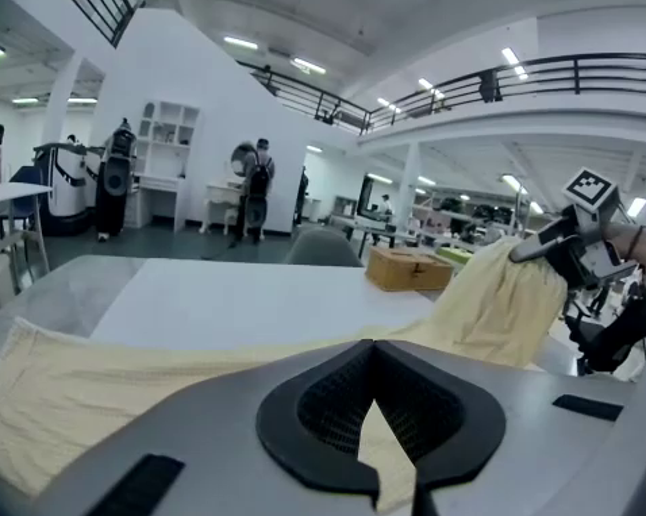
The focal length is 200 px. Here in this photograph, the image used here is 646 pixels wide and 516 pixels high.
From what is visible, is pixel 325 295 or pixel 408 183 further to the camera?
pixel 408 183

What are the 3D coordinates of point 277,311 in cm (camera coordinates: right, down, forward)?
(-8.8, 10.3, 39.9)

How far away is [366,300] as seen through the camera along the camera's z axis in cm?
49.7

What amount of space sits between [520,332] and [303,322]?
1.202 ft

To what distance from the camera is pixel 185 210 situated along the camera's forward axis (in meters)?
3.218

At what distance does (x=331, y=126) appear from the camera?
4.993 meters

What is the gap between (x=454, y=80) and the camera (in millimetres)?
2402

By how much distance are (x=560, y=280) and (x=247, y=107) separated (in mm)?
4161

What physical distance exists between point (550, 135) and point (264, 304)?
3.152 m

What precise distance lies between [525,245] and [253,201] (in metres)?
3.093

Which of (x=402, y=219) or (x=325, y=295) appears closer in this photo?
(x=325, y=295)

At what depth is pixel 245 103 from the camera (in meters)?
2.938

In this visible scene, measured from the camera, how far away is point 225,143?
3.096m

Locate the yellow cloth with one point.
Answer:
[93, 382]

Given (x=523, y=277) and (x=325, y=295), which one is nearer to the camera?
(x=523, y=277)

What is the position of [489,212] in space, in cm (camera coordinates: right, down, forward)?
(223.8, -59.5, 214.2)

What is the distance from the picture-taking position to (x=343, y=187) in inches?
260.80

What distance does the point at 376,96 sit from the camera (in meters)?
6.441
